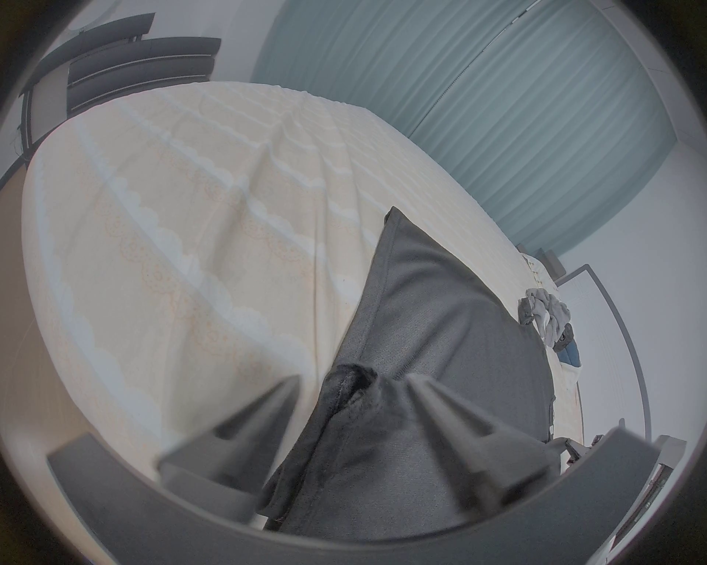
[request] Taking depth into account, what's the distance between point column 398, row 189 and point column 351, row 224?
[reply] 19.1 centimetres
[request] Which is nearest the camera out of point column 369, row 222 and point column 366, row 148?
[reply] point column 369, row 222
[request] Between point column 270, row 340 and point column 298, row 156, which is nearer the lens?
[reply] point column 270, row 340
